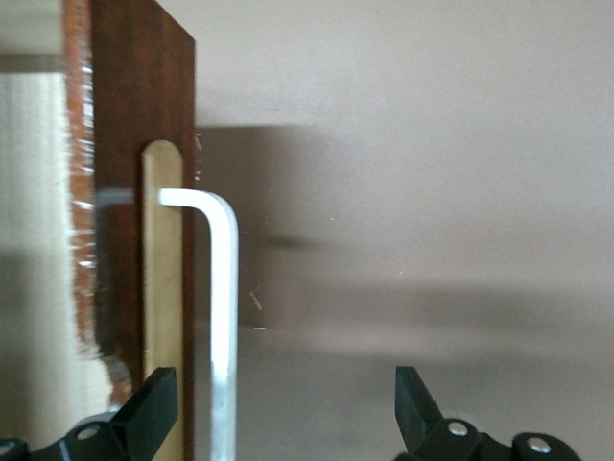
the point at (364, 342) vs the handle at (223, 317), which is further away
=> point at (364, 342)
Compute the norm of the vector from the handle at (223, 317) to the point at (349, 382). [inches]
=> 7.7
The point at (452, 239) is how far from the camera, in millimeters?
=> 284
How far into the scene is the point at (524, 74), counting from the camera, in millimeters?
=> 264
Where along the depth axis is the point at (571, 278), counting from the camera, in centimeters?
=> 27.1
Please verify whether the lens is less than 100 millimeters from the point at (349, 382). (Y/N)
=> N
